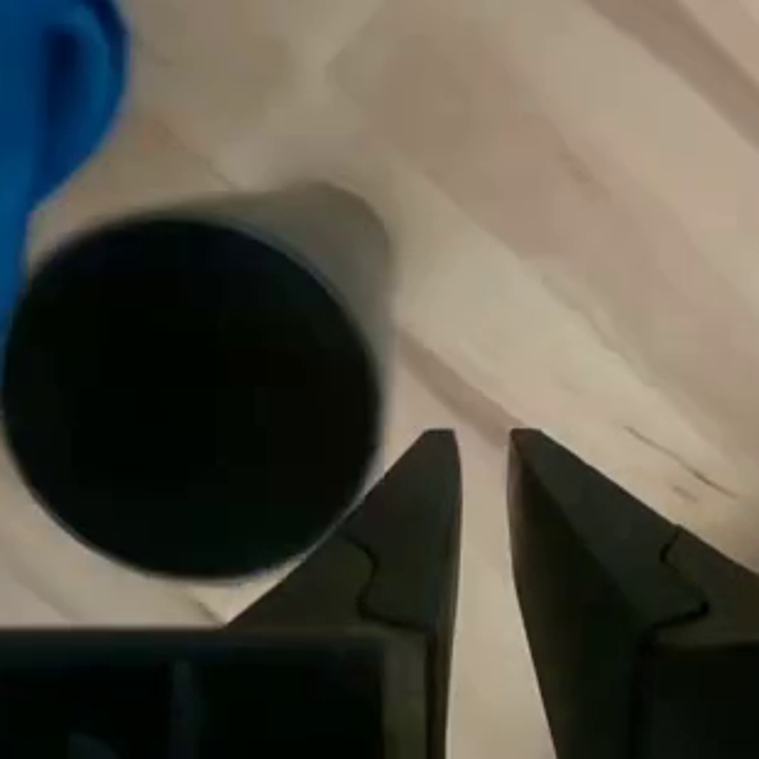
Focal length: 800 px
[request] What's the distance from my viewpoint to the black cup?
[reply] Depth: 15 centimetres.
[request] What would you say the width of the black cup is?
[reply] Probably around 7 centimetres.
